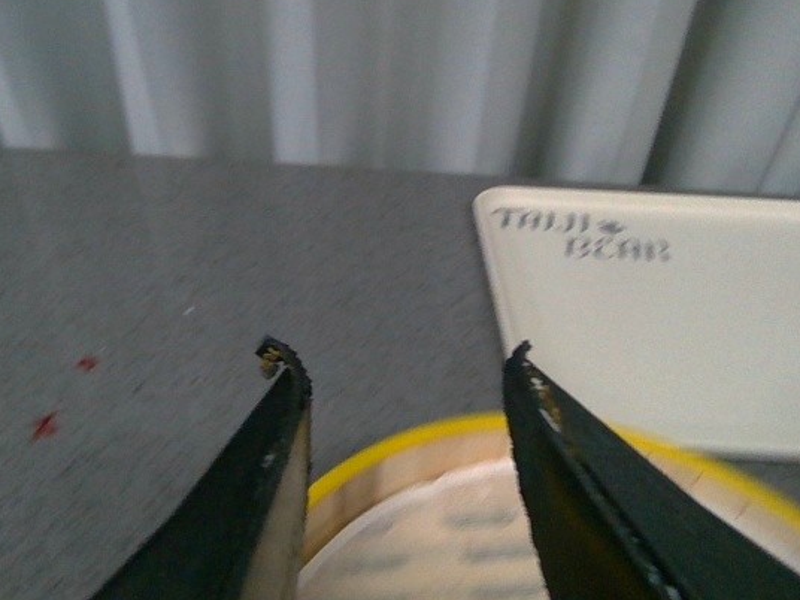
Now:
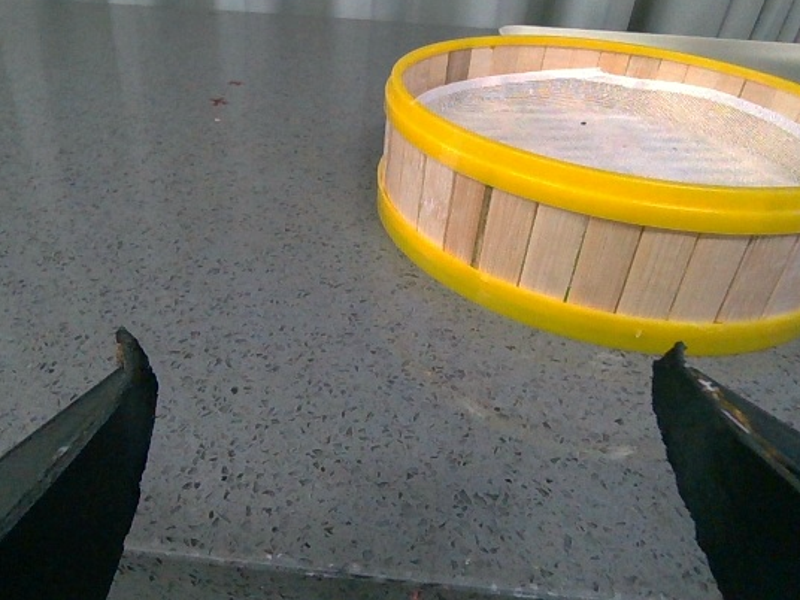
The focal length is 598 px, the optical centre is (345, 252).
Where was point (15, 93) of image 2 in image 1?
out of view
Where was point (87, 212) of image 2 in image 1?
out of view
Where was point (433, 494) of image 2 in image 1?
out of view
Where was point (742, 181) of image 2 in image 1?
out of view
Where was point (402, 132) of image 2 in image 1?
out of view
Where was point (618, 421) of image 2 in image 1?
out of view
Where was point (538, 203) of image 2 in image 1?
out of view
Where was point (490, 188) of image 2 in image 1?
out of view
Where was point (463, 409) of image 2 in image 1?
out of view
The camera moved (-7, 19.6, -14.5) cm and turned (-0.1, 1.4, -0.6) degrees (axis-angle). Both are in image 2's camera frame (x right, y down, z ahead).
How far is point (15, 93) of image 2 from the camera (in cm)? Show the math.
Same point in image 1: out of view, so can't triangulate
Depth ≈ 44.4 cm
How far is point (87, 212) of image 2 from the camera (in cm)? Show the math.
Same point in image 1: out of view, so can't triangulate
Depth ≈ 29.3 cm
